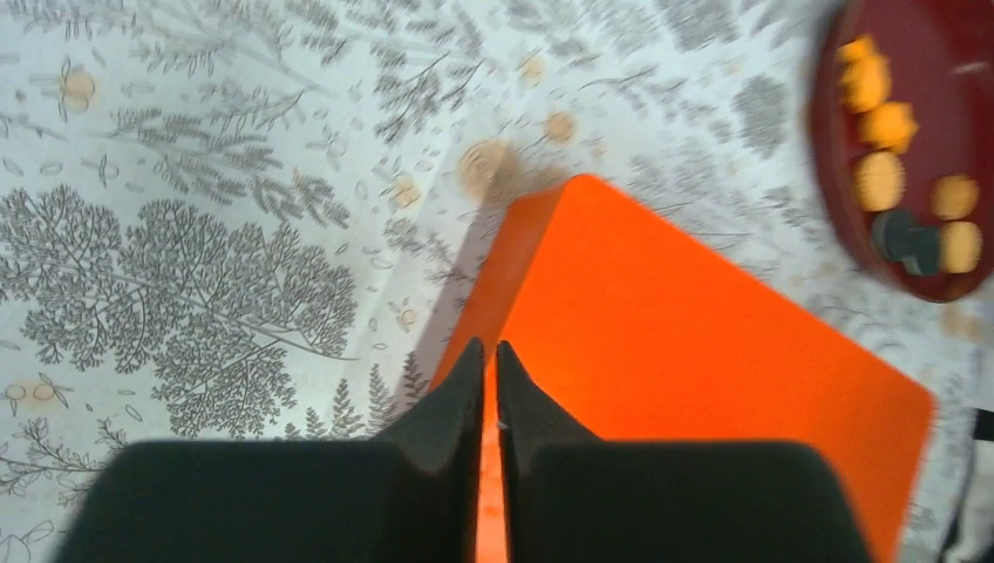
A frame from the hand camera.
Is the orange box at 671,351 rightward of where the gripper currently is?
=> yes
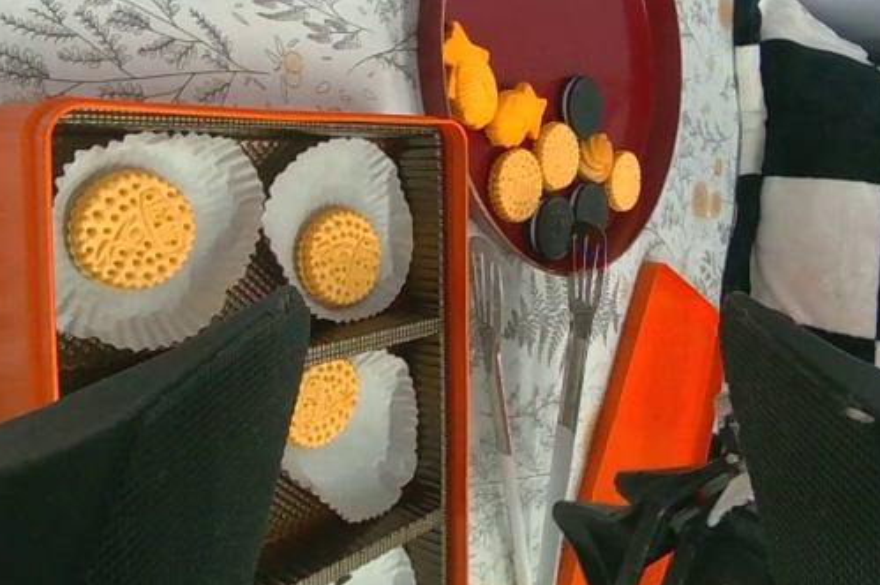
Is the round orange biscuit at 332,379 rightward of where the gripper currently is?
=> no
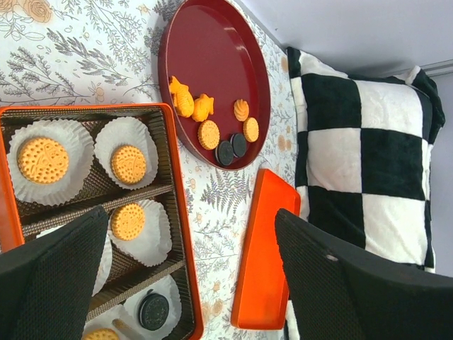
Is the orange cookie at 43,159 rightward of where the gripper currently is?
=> no
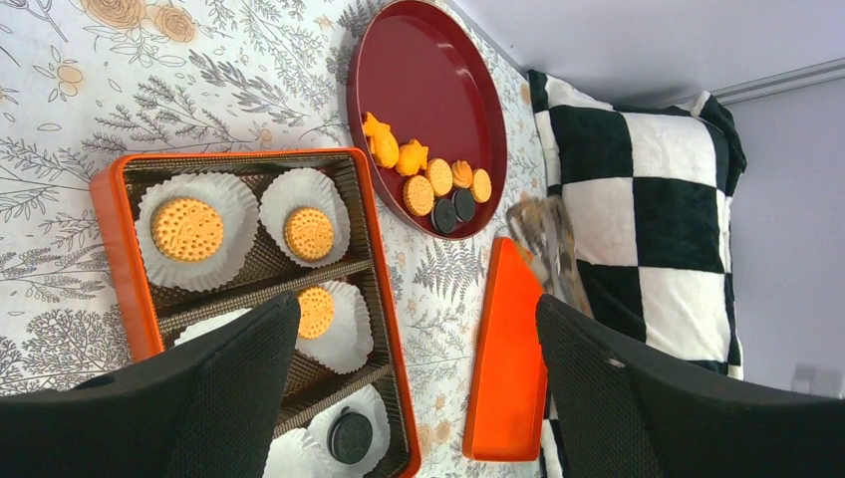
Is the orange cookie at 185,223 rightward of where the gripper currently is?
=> no
